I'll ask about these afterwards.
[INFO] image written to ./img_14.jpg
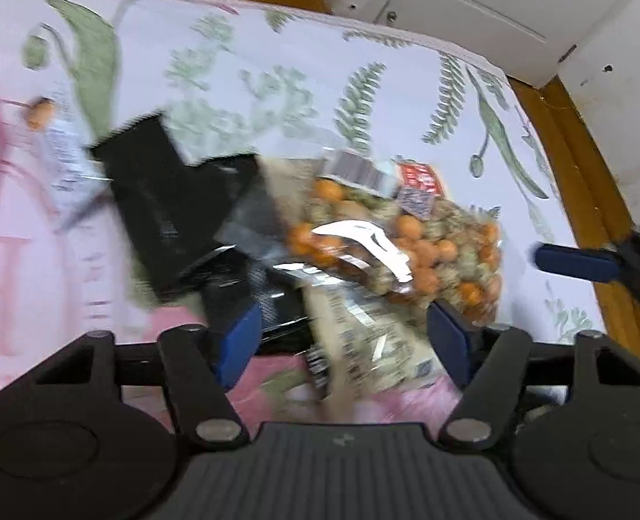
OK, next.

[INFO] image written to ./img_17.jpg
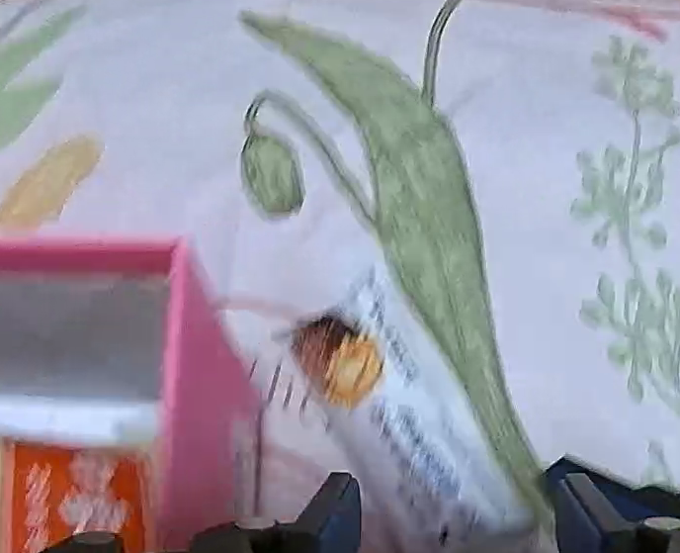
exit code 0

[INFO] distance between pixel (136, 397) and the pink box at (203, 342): 89mm
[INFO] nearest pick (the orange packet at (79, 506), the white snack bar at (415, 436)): the orange packet
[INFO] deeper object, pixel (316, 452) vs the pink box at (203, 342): pixel (316, 452)
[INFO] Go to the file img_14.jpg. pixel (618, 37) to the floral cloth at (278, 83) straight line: 1560mm
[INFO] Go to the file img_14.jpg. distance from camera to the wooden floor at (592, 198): 1352mm
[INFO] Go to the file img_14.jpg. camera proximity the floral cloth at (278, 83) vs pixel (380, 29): the floral cloth at (278, 83)
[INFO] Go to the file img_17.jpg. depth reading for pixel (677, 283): 259mm
